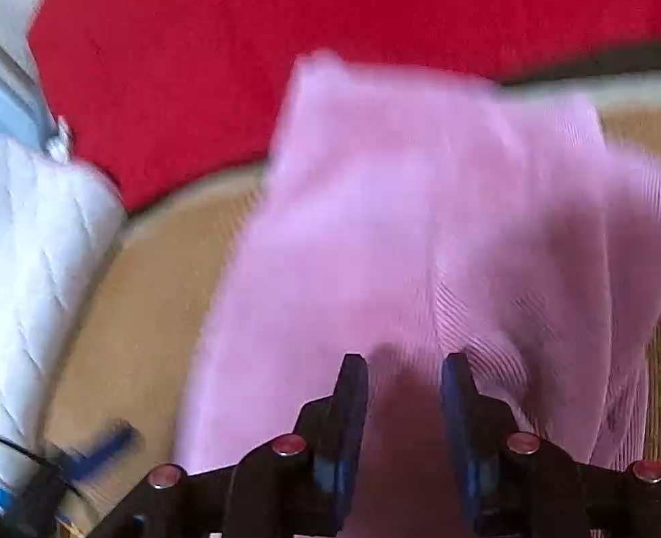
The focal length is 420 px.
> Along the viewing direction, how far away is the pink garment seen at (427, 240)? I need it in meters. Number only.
0.142
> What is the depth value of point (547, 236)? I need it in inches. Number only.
4.8
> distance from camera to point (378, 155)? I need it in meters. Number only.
0.169
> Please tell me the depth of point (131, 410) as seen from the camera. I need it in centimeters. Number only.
33.4
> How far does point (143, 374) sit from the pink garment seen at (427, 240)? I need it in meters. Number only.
0.312
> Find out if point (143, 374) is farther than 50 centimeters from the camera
no
